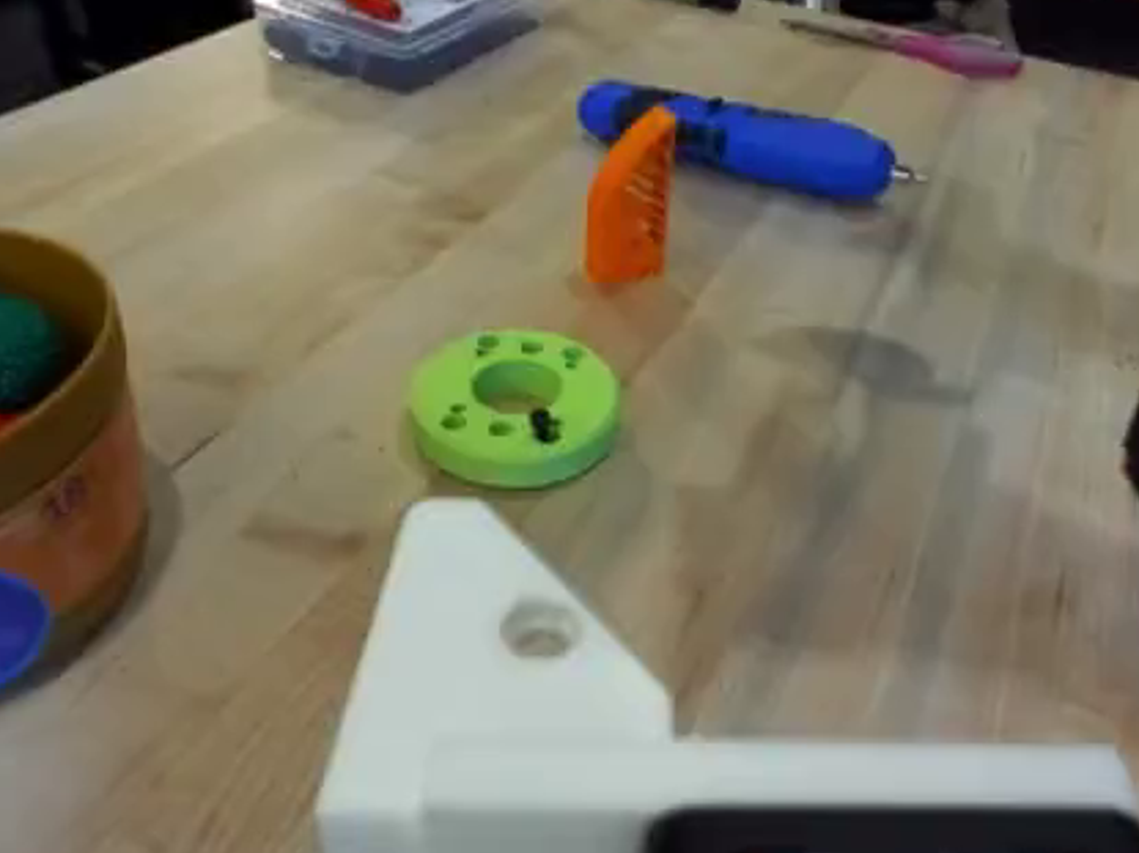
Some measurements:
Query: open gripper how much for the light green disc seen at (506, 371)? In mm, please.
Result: 86 mm
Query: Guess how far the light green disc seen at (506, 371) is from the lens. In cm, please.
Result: 44.3 cm
